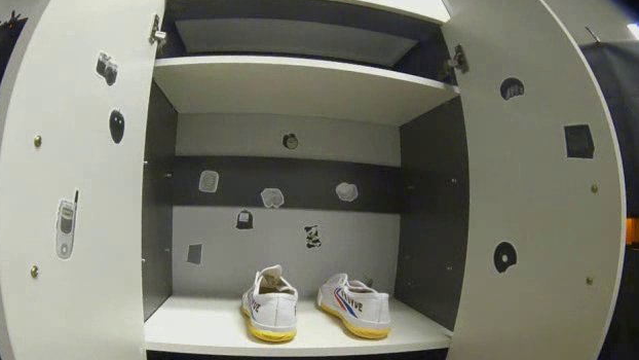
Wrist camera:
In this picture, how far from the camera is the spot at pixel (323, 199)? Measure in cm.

approximately 71.0 cm

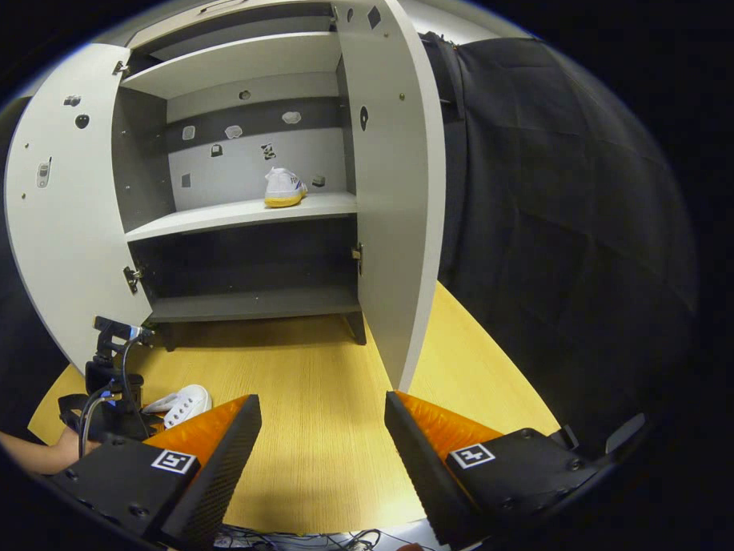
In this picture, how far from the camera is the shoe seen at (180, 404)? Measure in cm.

approximately 29.0 cm

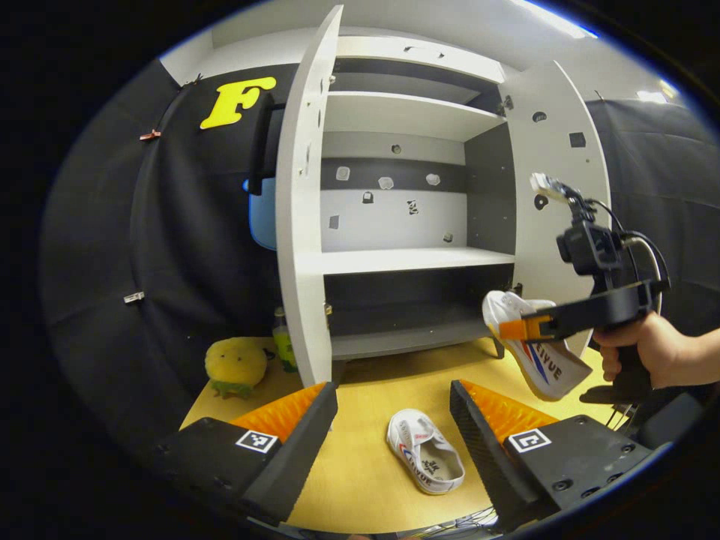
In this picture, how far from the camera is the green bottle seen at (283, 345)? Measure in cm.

approximately 58.4 cm

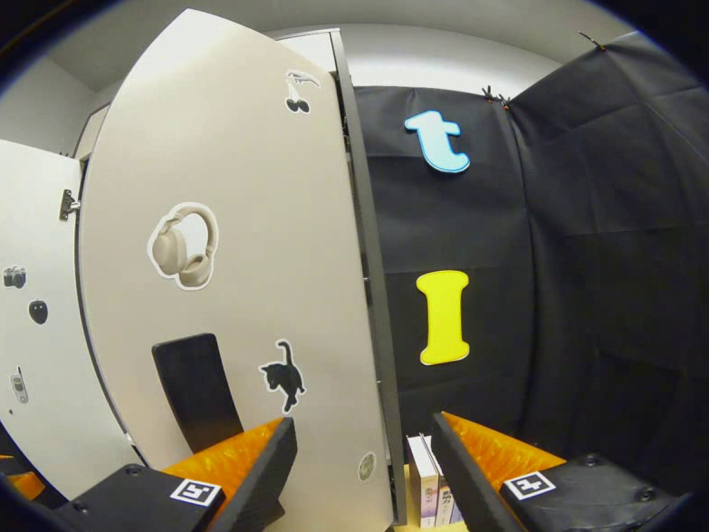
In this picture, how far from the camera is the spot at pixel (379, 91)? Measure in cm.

approximately 87.6 cm

